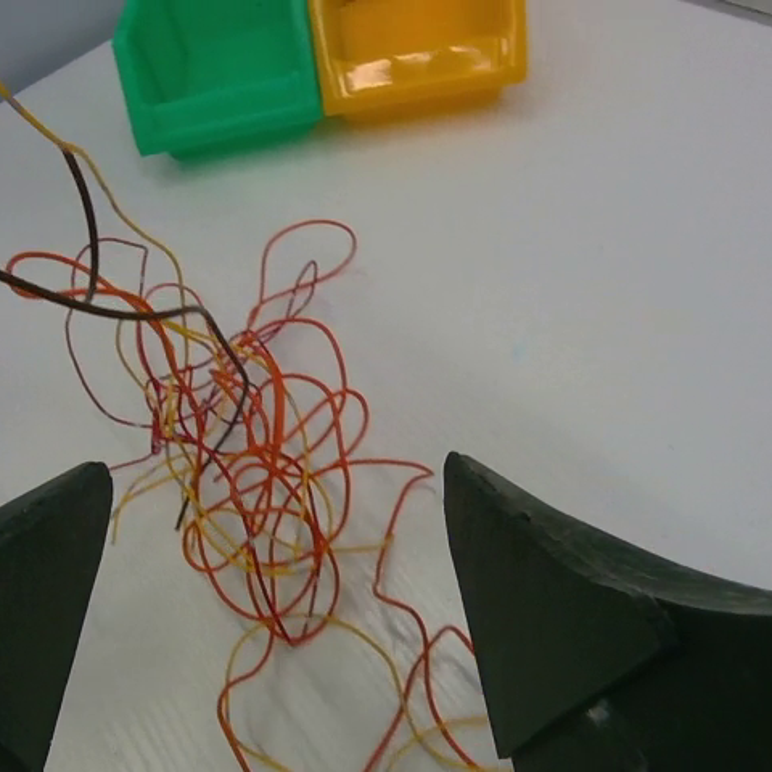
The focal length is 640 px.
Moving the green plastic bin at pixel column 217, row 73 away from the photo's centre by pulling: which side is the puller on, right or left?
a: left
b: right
a
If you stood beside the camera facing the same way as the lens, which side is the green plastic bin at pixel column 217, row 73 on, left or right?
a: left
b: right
a
